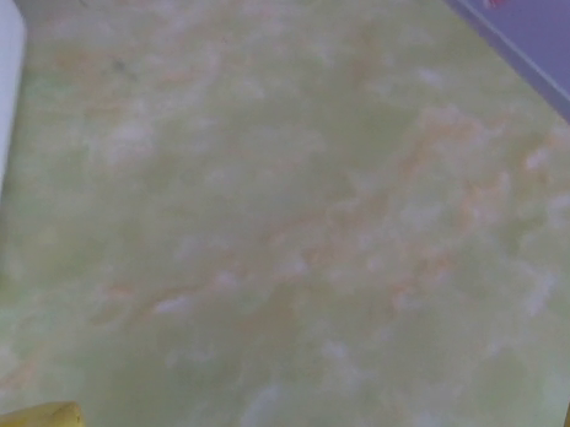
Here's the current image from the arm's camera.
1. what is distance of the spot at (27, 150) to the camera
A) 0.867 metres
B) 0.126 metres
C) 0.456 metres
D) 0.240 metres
D) 0.240 metres
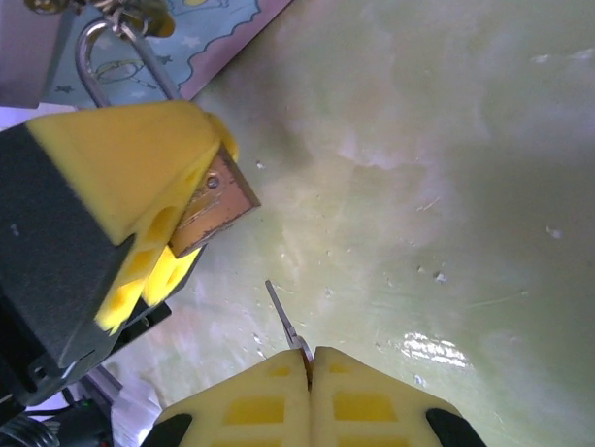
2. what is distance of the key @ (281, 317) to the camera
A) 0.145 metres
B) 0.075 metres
A) 0.145 metres
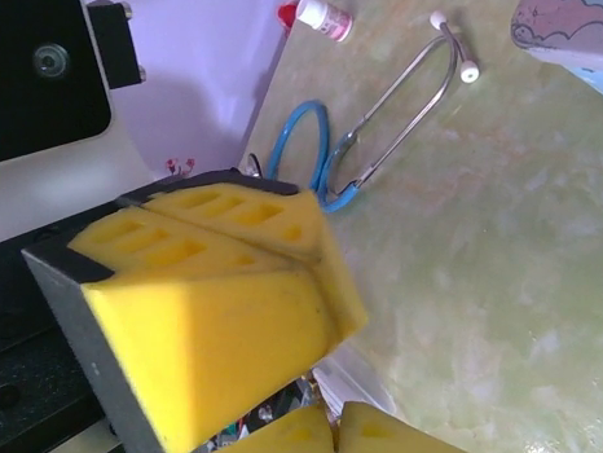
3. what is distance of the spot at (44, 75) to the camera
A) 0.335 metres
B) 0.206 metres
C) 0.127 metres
C) 0.127 metres
